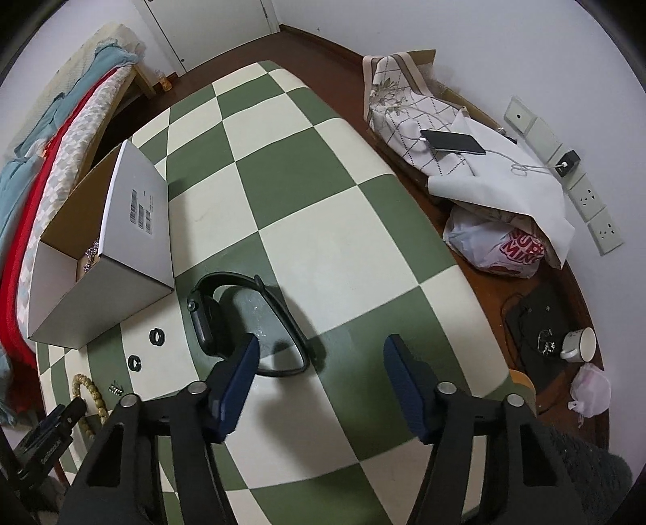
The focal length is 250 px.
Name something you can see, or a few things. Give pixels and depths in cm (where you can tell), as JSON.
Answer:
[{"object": "plastic bag", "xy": [497, 246], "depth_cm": 44.1}, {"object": "black smartwatch", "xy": [213, 319], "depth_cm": 12.7}, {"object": "phone", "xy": [452, 141], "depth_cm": 45.1}, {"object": "box", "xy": [121, 258], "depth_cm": 11.1}, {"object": "cup", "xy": [579, 343]}]

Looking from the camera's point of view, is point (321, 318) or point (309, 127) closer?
point (321, 318)

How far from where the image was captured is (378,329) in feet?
0.443

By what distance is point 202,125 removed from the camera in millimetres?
226

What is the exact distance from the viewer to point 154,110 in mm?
1173

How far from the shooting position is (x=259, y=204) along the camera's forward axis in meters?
0.173

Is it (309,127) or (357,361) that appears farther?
(309,127)

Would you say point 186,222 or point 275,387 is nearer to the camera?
point 275,387

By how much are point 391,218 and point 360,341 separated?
80 mm

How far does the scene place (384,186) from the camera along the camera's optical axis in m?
0.163

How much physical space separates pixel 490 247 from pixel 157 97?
2.294 meters

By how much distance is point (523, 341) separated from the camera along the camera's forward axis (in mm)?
464

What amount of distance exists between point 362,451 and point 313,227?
0.142m

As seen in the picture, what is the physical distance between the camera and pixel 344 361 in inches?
5.21

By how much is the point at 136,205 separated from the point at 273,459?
7.62 inches

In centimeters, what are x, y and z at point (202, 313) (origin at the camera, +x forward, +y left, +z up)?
(11.9, 6.2, -2.0)

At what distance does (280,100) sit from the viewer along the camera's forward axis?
21.6 cm

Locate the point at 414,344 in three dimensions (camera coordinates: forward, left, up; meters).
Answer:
(0.129, -0.052, -0.039)
